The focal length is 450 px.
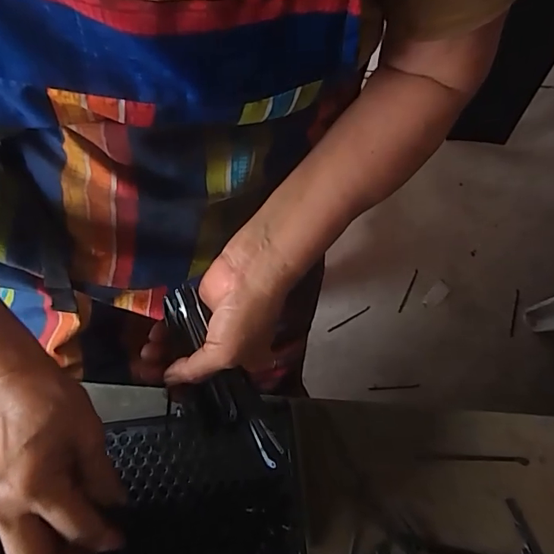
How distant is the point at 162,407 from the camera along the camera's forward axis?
45.8 centimetres

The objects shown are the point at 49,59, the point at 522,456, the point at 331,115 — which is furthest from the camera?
the point at 522,456

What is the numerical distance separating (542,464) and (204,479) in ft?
1.09

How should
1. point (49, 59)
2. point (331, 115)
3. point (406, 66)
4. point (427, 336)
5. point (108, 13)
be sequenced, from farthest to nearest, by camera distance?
point (427, 336)
point (331, 115)
point (406, 66)
point (49, 59)
point (108, 13)

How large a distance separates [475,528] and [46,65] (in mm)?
509

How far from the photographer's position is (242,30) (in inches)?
8.33

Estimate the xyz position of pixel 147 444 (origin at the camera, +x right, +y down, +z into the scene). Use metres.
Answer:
(-0.107, 0.140, 0.370)

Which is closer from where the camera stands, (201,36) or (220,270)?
(201,36)

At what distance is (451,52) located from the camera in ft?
0.99

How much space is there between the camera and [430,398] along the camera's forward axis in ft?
3.05

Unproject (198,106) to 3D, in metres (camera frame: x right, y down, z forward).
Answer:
(-0.043, -0.093, 0.242)

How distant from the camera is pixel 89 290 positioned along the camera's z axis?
0.41 meters

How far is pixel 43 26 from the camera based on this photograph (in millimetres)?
199

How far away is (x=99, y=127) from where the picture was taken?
284 millimetres

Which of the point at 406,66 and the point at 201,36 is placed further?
the point at 406,66

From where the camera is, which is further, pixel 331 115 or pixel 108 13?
pixel 331 115

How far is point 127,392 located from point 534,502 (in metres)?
0.42

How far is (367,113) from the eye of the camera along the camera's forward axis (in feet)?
1.09

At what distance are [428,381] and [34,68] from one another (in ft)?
2.98

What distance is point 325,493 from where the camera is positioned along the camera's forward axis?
44.4cm

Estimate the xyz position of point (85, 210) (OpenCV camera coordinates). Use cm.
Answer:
(-14.2, -5.0, 33.1)

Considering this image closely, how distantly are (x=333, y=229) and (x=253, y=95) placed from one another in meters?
0.12

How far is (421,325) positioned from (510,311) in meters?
0.20
